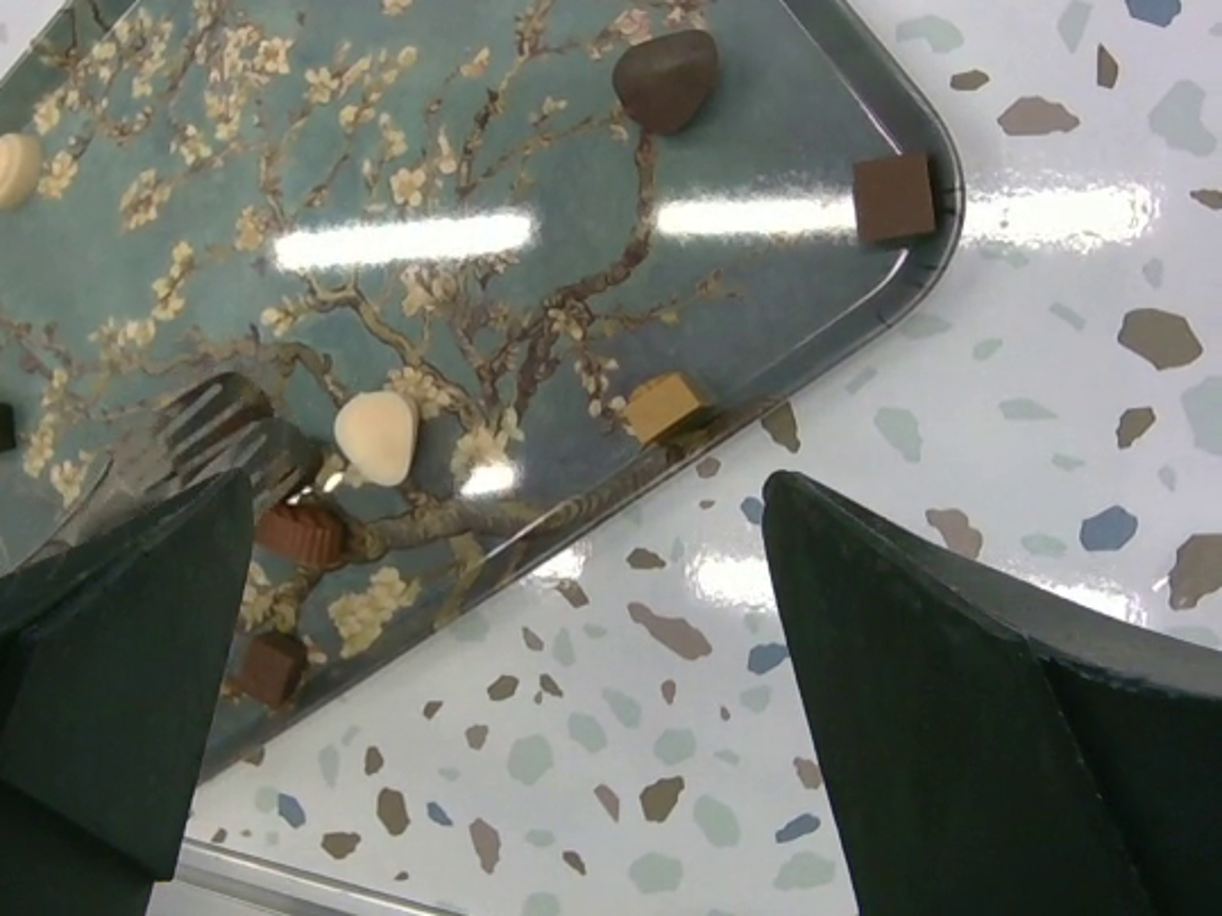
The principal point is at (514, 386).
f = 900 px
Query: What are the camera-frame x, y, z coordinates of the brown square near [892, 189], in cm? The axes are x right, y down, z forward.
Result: (11.0, -5.7, 25.9)
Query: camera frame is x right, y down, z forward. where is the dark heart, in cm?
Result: (4.6, -9.5, 27.4)
